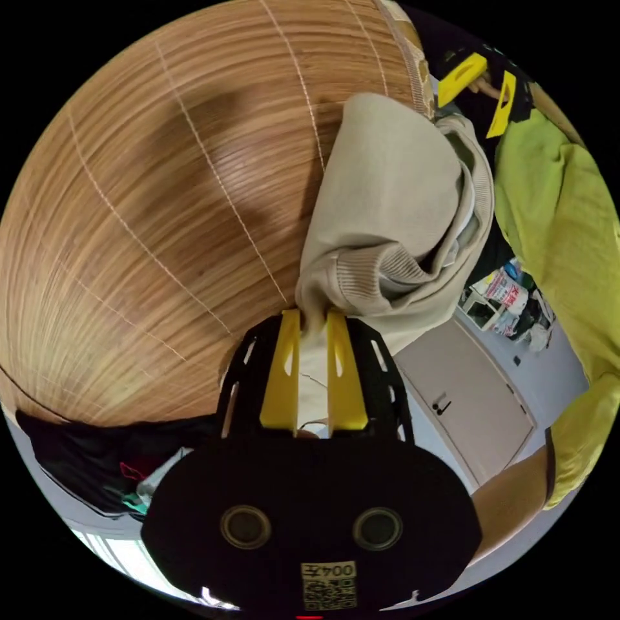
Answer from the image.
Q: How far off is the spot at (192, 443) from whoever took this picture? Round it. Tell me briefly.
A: Along the camera's viewing axis, the spot at (192, 443) is 36 cm out.
